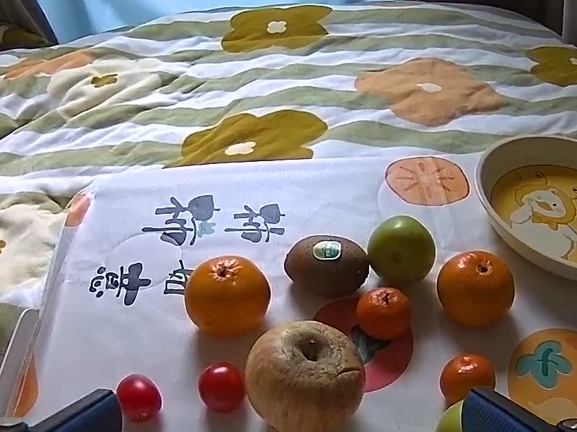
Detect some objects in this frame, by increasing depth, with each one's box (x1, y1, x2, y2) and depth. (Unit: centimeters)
1. orange fruit: [439, 354, 496, 407]; 32.7 cm
2. red cherry tomato: [116, 374, 161, 422]; 33.8 cm
3. red cherry tomato: [198, 362, 245, 413]; 33.9 cm
4. orange fruit: [436, 250, 515, 326]; 36.0 cm
5. orange fruit: [184, 255, 271, 336]; 36.6 cm
6. orange fruit: [356, 287, 411, 341]; 36.9 cm
7. green apple: [367, 215, 436, 286]; 39.0 cm
8. brown kiwi: [284, 235, 369, 298]; 39.3 cm

